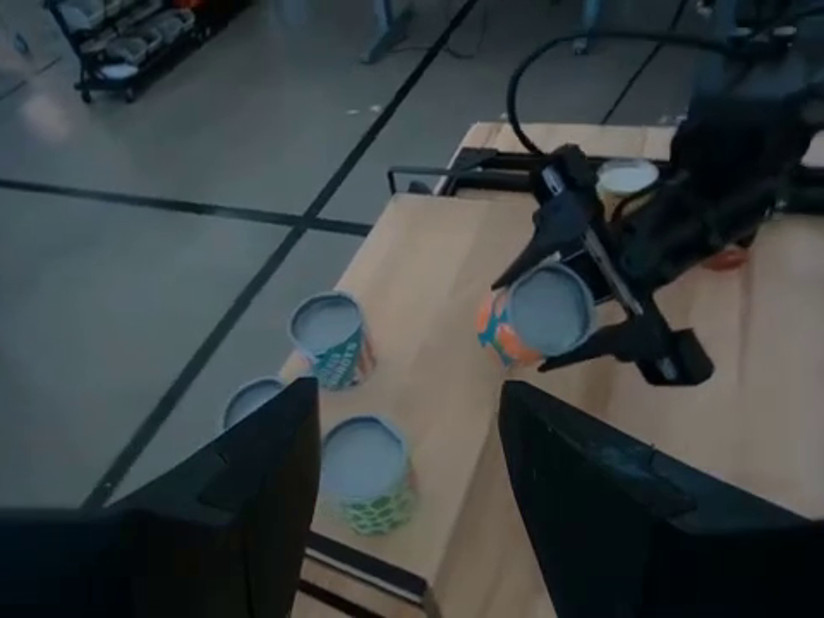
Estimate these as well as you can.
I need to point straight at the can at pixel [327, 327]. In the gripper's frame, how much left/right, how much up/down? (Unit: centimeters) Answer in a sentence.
Move the gripper 4.8 cm to the left and 11.3 cm down.
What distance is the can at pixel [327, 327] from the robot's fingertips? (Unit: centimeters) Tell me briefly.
Close to 35.7 cm.
